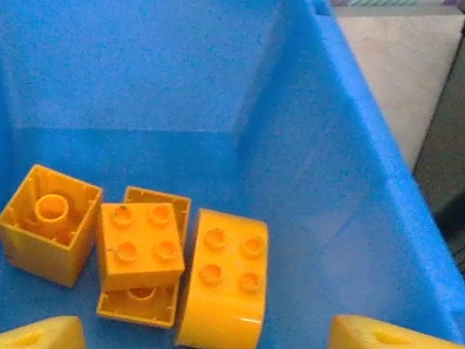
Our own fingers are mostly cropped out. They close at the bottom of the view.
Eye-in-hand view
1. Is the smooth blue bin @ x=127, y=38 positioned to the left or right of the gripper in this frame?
Left.
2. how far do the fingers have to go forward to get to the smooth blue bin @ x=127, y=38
Approx. 16.4 centimeters.
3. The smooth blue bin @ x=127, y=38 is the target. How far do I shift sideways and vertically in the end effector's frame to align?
3.7 centimeters to the left and 3.0 centimeters up.
